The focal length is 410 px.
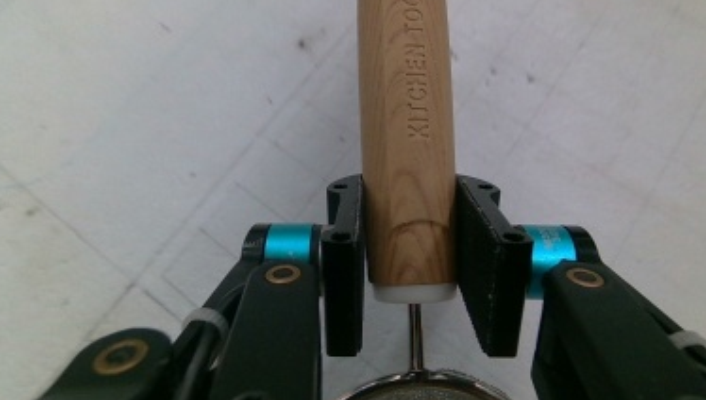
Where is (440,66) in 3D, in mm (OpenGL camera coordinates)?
(20, 30, -91)

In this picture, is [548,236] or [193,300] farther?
[193,300]

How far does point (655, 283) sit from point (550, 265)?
0.263 ft

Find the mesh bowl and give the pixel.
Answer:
[414,399]

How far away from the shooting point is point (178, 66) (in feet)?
0.519

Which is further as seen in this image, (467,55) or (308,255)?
(467,55)

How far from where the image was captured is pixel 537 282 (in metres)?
0.074

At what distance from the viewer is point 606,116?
144 millimetres

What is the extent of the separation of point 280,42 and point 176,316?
106 millimetres

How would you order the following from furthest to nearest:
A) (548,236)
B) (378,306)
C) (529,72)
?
(529,72) > (378,306) > (548,236)

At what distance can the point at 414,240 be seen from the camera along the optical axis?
0.091 metres

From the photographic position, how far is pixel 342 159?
14.4cm

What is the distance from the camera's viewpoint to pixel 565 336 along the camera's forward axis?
6.1cm

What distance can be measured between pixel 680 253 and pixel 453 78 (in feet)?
0.315

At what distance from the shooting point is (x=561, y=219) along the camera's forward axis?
0.437 feet

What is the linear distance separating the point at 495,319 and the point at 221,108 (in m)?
0.121

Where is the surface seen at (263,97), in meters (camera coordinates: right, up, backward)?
(-0.033, 0.038, -0.153)

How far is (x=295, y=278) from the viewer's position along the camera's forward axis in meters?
0.069
